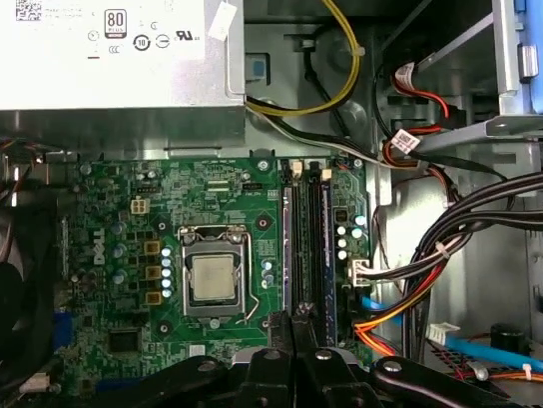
**need width of the CPU socket at pixel (213,250)
Give it in cm.**
4.5

**From the image, estimate how long the CPU socket at pixel (213,250) really is. Give it in cm.**
6.6

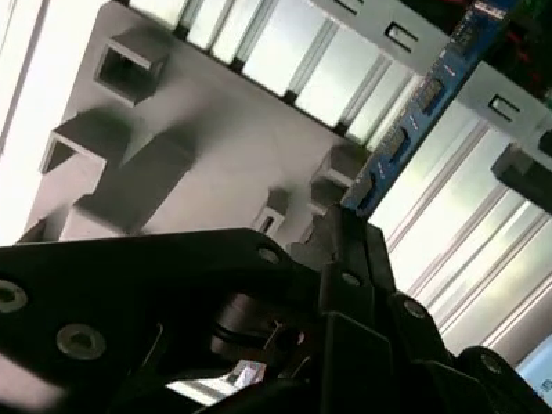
**need width of the grey moulded plastic holder block at pixel (134,54)
Give it in cm.**
3.9

